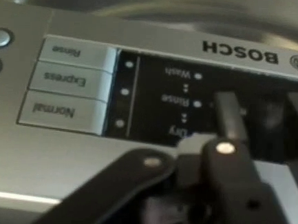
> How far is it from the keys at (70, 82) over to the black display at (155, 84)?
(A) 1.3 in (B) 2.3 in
(A) 1.3 in
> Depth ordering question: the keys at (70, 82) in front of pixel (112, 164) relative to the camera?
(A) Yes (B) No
(B) No
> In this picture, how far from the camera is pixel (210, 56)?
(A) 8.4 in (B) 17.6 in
(A) 8.4 in
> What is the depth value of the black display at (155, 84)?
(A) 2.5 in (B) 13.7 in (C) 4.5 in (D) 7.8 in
(D) 7.8 in
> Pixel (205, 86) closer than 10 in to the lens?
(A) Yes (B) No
(A) Yes
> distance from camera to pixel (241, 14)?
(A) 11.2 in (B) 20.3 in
(A) 11.2 in
